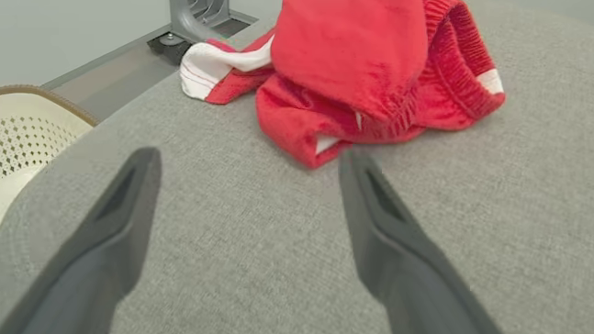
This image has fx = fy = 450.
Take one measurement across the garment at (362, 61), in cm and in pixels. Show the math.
Physical size ≈ 18.1 cm
Edge pixels: (209, 101), (478, 32)
Size in pixels = √((478 - 209)² + (101 - 32)²) = 278 px
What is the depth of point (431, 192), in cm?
23.6
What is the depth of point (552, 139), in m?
0.26
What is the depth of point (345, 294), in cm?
20.0
